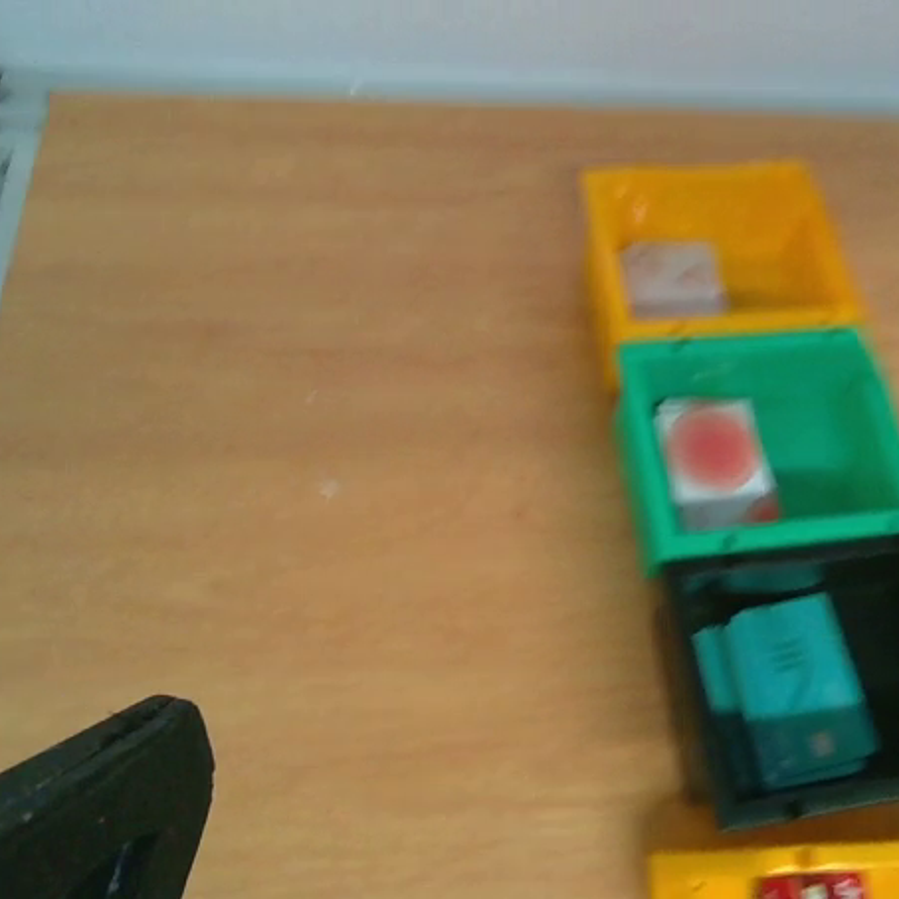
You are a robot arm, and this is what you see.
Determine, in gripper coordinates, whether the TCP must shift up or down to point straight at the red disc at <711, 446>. Go down.
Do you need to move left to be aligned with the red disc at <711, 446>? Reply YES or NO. NO
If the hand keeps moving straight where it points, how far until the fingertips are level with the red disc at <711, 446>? I'd say 13.1 inches.
